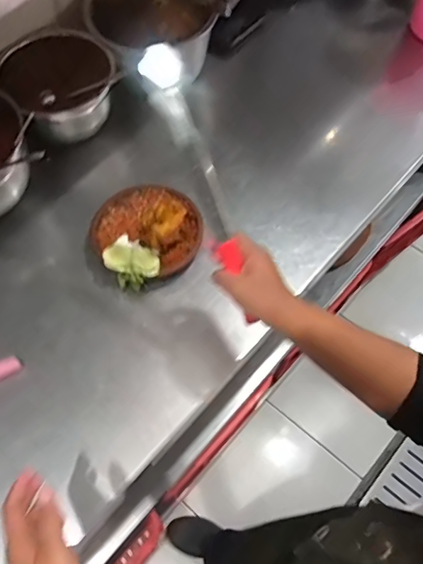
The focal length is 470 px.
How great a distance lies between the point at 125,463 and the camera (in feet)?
1.828

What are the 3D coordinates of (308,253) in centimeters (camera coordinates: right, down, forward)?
(14.8, -4.1, 73.8)

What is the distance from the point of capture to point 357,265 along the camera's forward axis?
1.120 m

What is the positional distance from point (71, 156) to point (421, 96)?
0.694m

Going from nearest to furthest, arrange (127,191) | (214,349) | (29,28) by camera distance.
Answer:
1. (214,349)
2. (127,191)
3. (29,28)

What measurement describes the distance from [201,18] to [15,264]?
52.1 centimetres

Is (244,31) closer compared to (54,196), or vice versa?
(54,196)

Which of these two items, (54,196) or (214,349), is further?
(54,196)

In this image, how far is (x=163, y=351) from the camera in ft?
2.070

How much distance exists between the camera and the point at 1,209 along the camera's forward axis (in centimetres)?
76.5

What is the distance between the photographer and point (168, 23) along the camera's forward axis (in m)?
0.808

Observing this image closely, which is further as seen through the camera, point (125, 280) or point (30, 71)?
point (30, 71)

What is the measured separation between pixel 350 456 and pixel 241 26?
1.129 meters

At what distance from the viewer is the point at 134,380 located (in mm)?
617

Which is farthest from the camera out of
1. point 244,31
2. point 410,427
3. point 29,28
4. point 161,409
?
point 244,31

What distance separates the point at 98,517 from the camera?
1.691 feet

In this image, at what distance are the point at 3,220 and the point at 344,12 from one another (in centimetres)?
84.3

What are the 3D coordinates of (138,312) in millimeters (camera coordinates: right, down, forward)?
(-105, 45, 666)

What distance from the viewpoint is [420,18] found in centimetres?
94.9

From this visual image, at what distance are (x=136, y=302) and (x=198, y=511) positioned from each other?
85.4 cm

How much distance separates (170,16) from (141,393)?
61.2cm

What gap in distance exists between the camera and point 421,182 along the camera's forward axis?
120.5 cm

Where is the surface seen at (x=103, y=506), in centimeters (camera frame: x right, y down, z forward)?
(-12.8, 26.6, 52.3)
